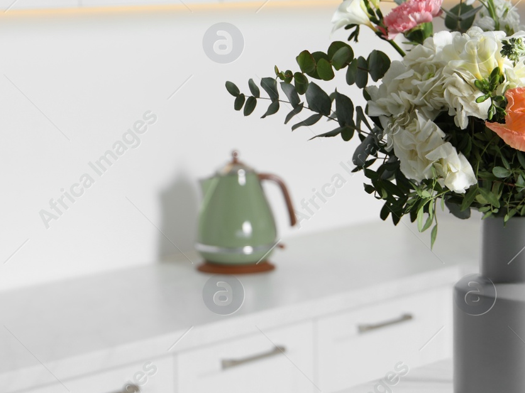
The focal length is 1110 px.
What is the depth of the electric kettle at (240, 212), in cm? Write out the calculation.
Opposite edges: (235, 151), (235, 274)
Physical size ~ 30.4 cm
Size in the image = 274 - 151 = 123 px
Distance from the camera = focal length * physical size / size in the image = 1110 * 30.4 / 123 = 274.3 cm
